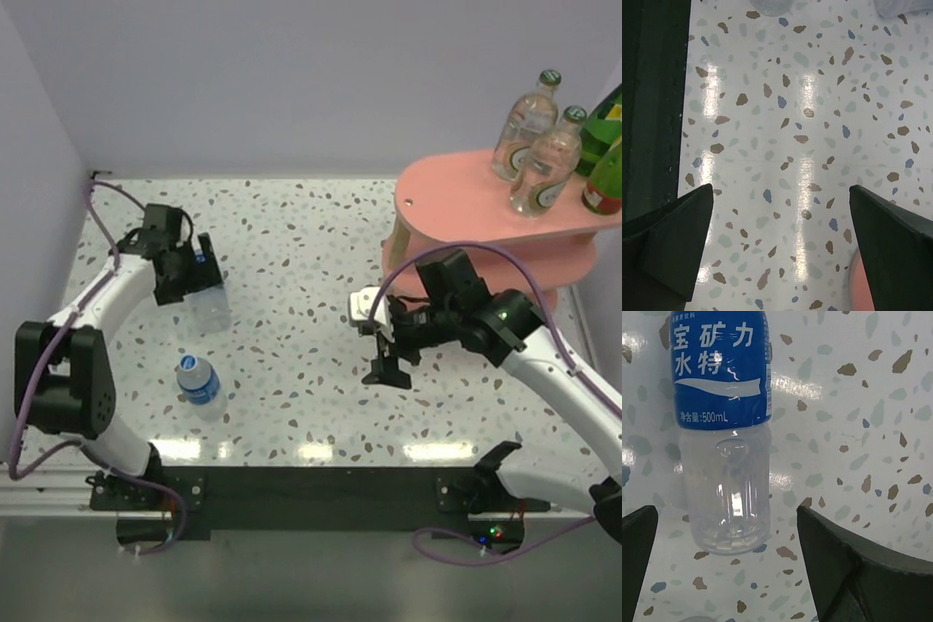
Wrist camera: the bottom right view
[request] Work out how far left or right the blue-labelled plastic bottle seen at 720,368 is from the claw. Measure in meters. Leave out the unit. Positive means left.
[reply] +0.002
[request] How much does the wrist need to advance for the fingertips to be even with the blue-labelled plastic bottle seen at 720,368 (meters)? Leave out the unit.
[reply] 0.056
